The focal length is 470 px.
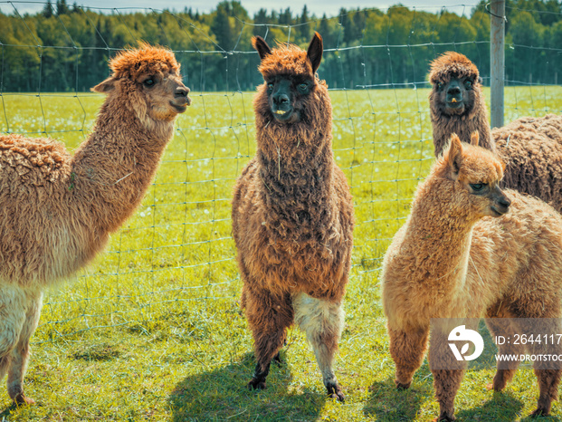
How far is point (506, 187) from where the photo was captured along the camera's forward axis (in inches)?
168

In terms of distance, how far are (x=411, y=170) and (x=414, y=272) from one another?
281 inches

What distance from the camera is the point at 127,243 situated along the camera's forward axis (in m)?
6.14

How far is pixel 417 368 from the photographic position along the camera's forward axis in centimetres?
342

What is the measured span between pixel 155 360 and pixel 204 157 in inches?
278

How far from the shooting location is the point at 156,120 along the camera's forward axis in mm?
3326

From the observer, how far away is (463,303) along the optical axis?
3.06m

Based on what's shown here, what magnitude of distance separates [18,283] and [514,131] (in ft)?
15.6

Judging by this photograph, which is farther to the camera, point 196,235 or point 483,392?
point 196,235

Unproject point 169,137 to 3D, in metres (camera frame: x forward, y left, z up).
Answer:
(3.44, 0.81, 0.54)

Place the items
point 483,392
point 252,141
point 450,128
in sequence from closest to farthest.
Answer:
point 483,392, point 450,128, point 252,141

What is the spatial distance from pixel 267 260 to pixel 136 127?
1.30 metres

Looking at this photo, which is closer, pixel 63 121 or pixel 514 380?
pixel 514 380

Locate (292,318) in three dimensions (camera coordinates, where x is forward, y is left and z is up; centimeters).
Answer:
(350, -9, -80)

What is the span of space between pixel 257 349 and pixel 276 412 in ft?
1.52

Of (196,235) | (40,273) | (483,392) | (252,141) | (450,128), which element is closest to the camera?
(40,273)

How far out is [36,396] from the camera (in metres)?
3.42

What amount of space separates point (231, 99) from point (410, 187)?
43.7 feet

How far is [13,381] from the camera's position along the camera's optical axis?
3.30 m

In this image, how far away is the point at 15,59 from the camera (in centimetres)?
726

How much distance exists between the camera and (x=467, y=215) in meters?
2.86

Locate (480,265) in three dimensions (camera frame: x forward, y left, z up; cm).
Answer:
(320, -137, -38)

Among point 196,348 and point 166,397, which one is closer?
point 166,397
